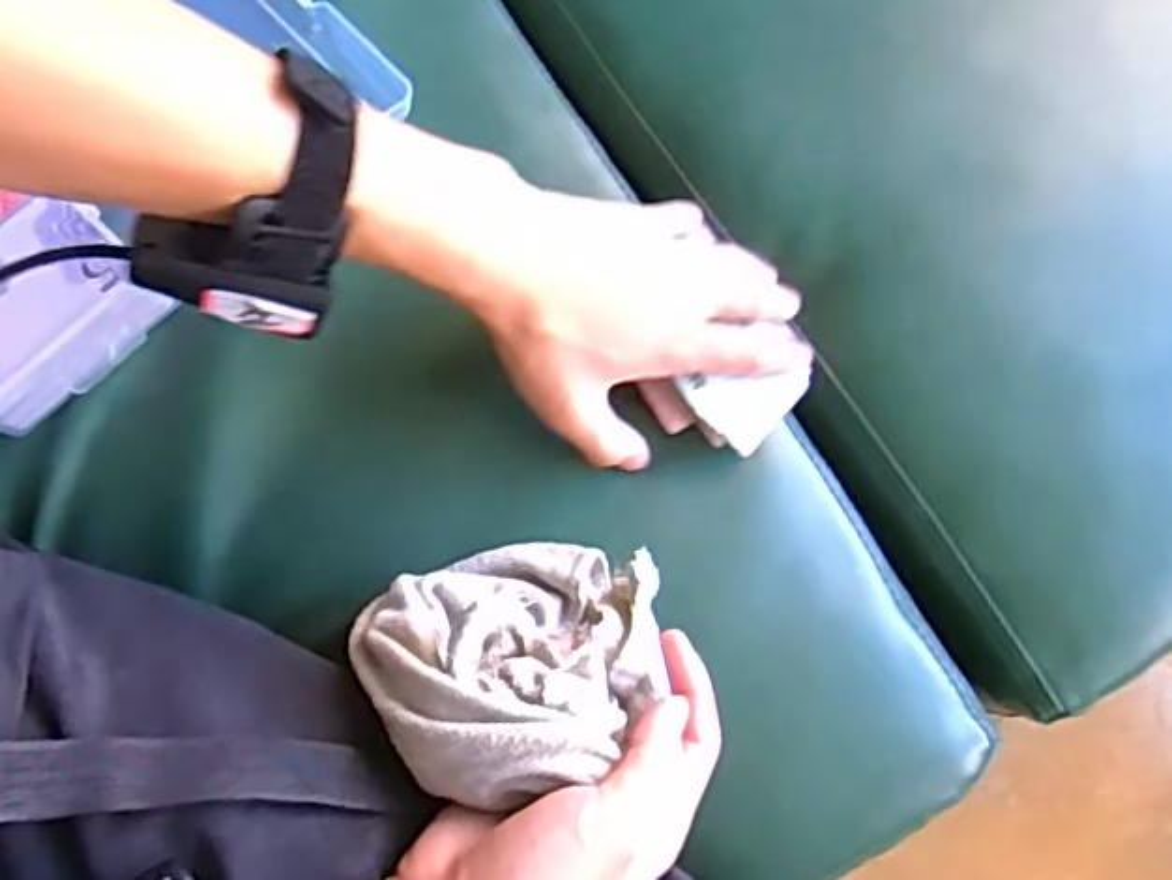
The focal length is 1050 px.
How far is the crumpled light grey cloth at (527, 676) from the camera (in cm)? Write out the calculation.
Endpoints: (351, 668), (667, 668)
Physical size: about 11.6 cm
Size in the image = 667 - 351 = 316 px
Depth = focal length * physical size / size in the image = 1050 * 11.6 / 316 = 38.5 cm
